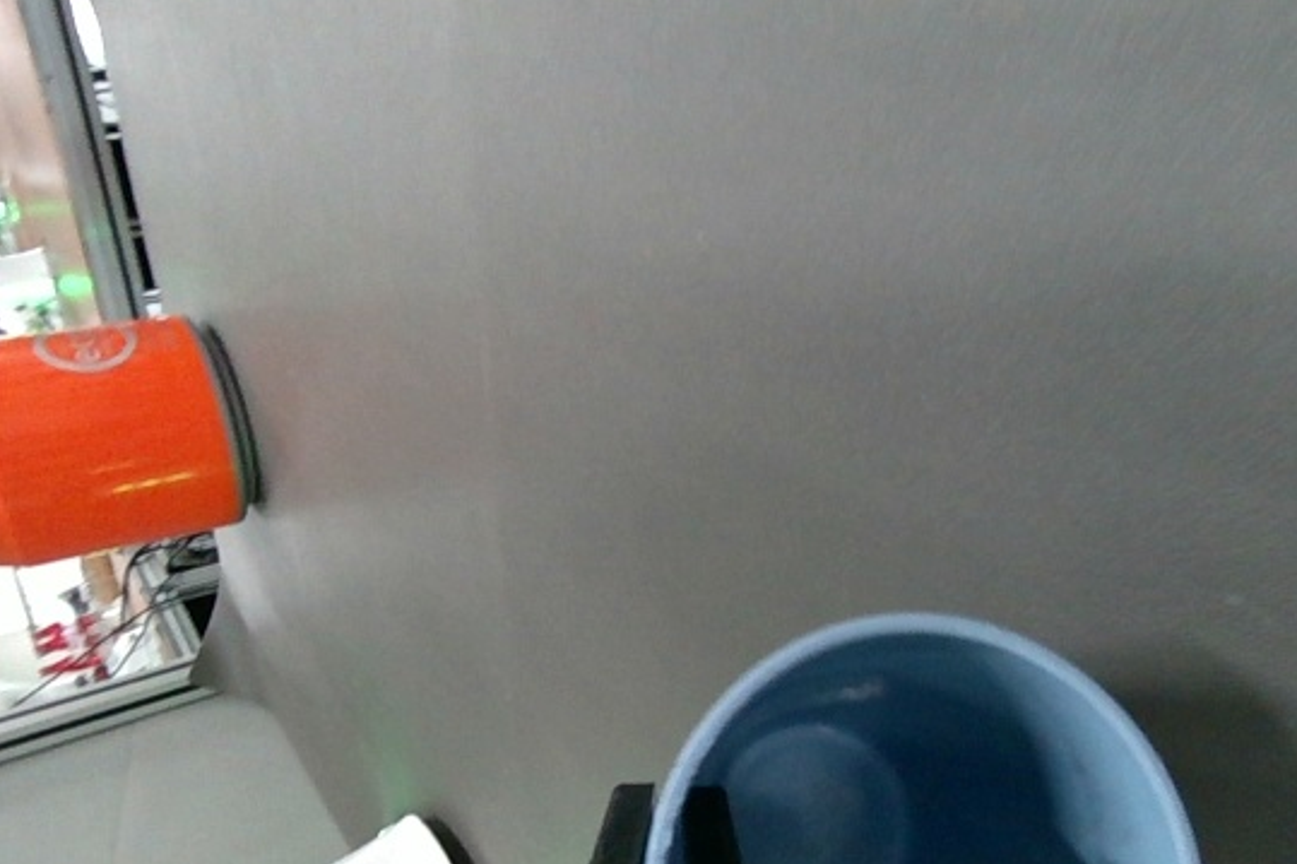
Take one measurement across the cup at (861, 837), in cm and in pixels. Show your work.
True span ~ 8.0 cm
Edge pixels: (651, 848), (1187, 822)
Span in the image = sqrt((1187 - 651)**2 + (848 - 822)**2) = 537 px
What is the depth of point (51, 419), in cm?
67.0
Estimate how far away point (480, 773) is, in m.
0.496
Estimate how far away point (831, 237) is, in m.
0.205
